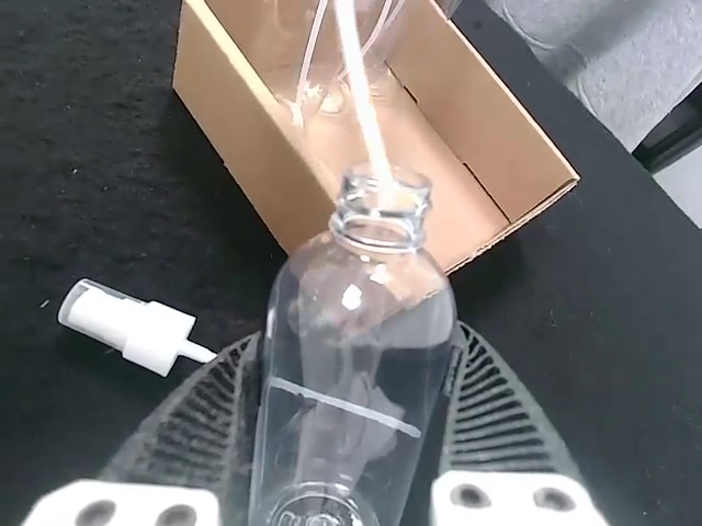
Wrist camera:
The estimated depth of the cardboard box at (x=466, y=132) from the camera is 11.5 in.
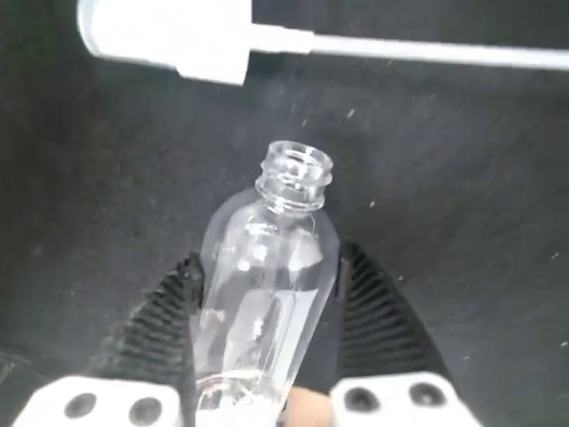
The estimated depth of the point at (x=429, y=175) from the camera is 5.1 in.
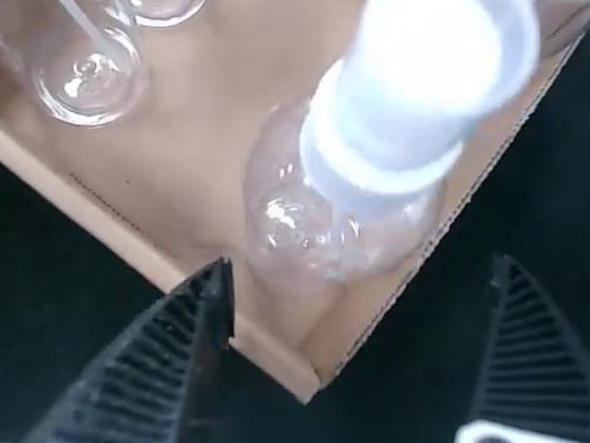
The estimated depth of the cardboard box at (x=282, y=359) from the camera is 5.2 in.
